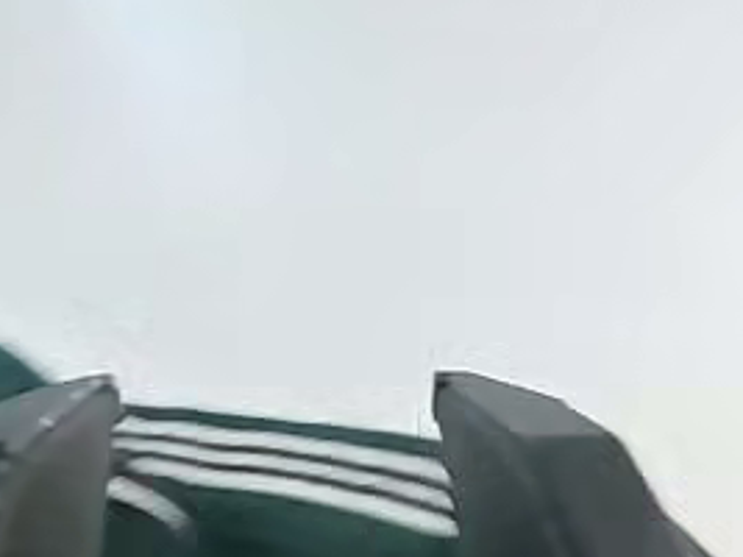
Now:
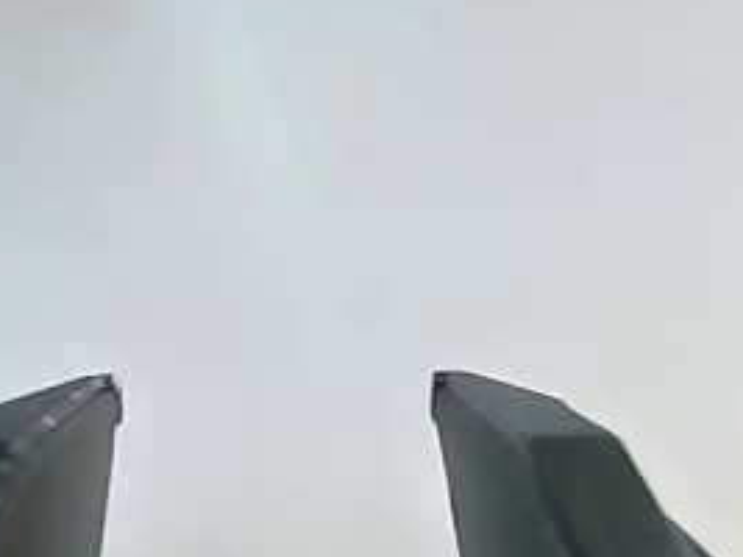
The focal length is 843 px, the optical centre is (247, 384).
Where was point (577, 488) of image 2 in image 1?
on the gripper
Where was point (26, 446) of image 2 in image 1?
on the gripper
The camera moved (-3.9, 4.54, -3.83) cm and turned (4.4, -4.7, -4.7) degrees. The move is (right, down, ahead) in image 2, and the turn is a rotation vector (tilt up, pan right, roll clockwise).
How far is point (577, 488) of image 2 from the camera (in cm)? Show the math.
Match in image 1: it moves with the camera, so can't triangulate
Depth by eye ≈ 6.7 cm
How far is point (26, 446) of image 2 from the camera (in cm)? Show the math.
Match in image 1: it moves with the camera, so can't triangulate
Depth by eye ≈ 7.4 cm
